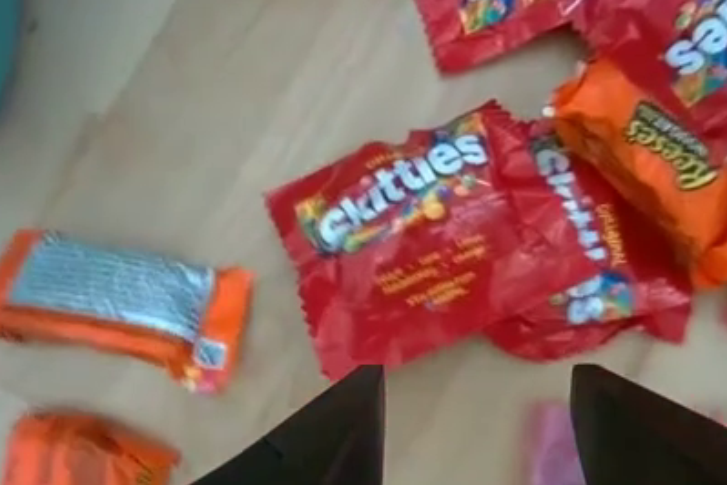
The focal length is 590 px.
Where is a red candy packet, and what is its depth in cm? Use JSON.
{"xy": [427, 228], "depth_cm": 17.2}
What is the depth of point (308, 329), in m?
0.177
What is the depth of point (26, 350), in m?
0.192
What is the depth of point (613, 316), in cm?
18.2
